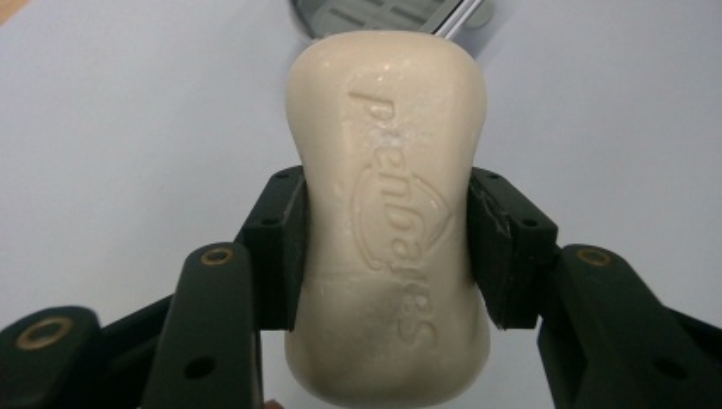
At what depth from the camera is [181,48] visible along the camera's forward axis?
0.23 m

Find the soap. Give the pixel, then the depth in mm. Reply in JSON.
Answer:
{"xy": [389, 213], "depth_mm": 89}

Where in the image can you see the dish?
[383, 14]

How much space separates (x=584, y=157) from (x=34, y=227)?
327mm

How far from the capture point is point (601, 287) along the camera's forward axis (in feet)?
0.21

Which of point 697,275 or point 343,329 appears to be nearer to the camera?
point 343,329

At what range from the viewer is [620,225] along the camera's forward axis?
0.710 feet

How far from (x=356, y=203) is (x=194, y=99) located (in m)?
0.18

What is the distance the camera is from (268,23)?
0.24 m

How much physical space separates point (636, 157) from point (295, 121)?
22.6 cm

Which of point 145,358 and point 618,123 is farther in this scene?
point 618,123

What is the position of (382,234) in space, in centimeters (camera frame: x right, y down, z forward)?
(0.5, 0.7, 8.9)

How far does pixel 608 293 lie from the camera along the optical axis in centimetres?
6.4

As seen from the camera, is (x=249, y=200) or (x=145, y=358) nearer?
(x=145, y=358)

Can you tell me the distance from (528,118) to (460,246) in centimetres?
16.8

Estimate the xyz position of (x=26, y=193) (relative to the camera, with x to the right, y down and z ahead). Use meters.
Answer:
(-0.196, -0.007, 0.214)

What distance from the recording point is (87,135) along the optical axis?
22.1cm

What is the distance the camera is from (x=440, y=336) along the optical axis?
89mm

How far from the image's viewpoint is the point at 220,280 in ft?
0.22
